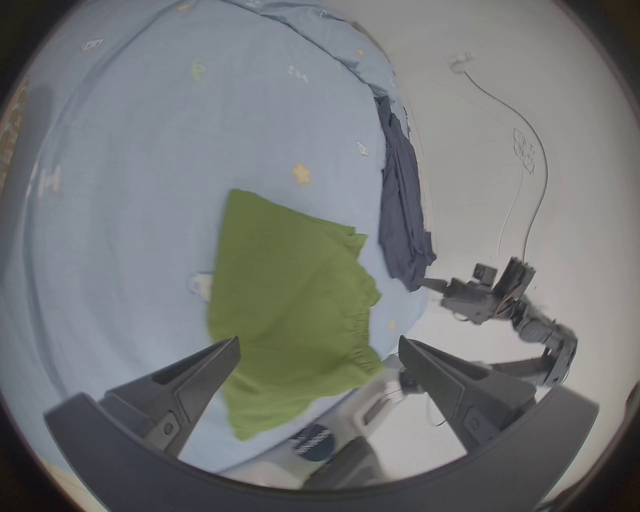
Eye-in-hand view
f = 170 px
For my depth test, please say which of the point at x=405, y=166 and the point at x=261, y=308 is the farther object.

The point at x=405, y=166

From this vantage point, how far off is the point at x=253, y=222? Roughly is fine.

Around 0.18 m

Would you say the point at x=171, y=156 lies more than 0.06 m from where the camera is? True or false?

True

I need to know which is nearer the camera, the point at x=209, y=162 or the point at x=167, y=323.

The point at x=167, y=323

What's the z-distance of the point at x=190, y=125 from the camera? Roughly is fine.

Around 0.14 m

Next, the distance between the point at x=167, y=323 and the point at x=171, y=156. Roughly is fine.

Around 0.17 m

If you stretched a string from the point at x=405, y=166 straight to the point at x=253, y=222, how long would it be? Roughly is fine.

Around 0.66 m

